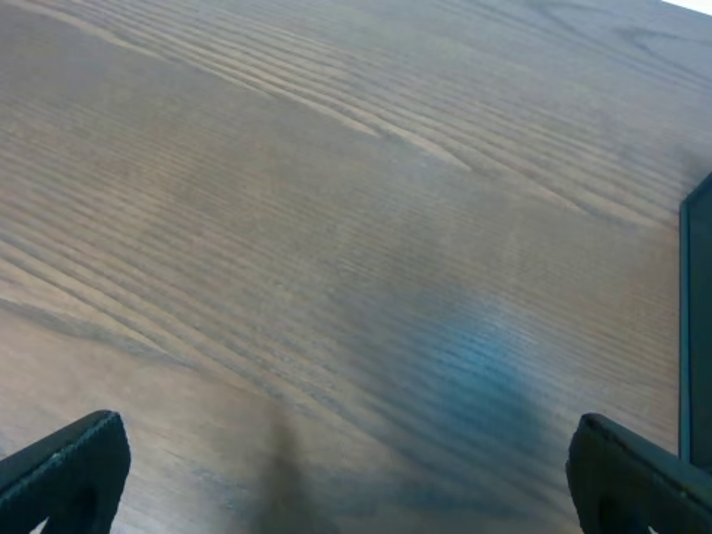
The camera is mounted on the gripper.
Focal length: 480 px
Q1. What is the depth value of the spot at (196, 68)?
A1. 32 centimetres

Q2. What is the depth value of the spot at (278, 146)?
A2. 29 centimetres

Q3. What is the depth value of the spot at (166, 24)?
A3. 34 centimetres

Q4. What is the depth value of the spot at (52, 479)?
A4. 7 centimetres

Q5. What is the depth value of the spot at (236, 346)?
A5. 21 centimetres

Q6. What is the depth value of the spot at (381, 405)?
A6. 21 centimetres

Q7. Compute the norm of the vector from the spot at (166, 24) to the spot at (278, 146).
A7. 15 centimetres

